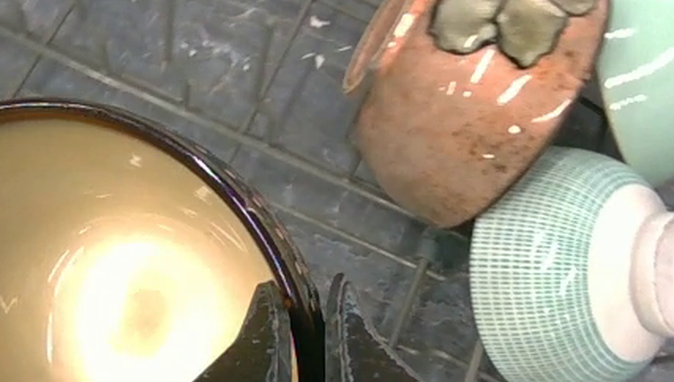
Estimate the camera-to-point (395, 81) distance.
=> It's roughly 26.5cm from the lens.
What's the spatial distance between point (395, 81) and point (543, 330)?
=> Around 11.1cm.
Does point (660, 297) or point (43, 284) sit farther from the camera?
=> Point (660, 297) is further away.
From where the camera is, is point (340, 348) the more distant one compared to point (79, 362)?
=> No.
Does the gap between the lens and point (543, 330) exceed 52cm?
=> No.
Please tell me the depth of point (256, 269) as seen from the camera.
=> Looks like 15.1cm.
